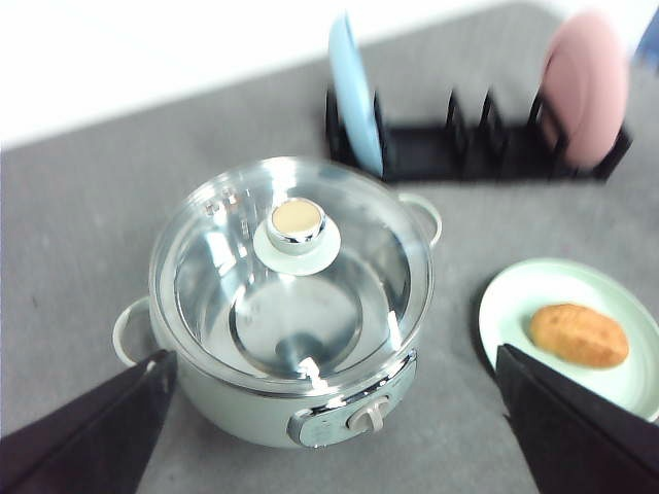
[INFO] the surface at (313, 132) depth (from camera) (cm): 74.0
[INFO] dist the surface at (15, 278) to the surface at (488, 314) (cm): 55.1
[INFO] closer: the surface at (191, 178) or the surface at (283, 191): surface at (283, 191)
[INFO] the surface at (15, 278) camera distance (cm): 54.9
[INFO] the surface at (386, 464) minus the surface at (136, 365) depth (cm): 32.8
[INFO] point-to-point distance the surface at (283, 191)–the surface at (313, 132) (cm): 28.9
[INFO] viewer distance to the surface at (488, 314) (cm): 53.8
